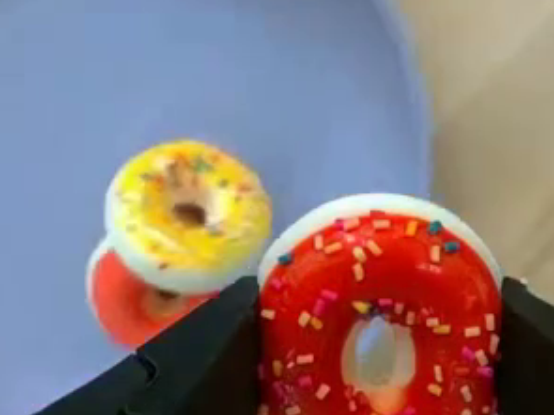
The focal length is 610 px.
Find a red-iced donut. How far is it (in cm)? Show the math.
Location: (382, 258)
Endpoints: (263, 346), (496, 346)
Span in pixels = 496 − 263 = 233 px
Actual span ≈ 3.5 cm
Distance = focal length × actual span / span in pixels = 610 × 3.5 / 233 = 9.2 cm
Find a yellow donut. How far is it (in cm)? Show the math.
Location: (188, 203)
Endpoints: (163, 289), (210, 146)
Span in pixels = √((210 − 163)² + (289 − 146)²) = 151 px
Actual span ≈ 4.5 cm
Distance = focal length × actual span / span in pixels = 610 × 4.5 / 151 = 18.2 cm
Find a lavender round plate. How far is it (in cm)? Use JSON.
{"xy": [30, 15], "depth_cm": 18.7}
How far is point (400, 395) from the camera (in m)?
0.093
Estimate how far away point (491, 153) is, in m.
0.210
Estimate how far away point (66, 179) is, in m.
0.200
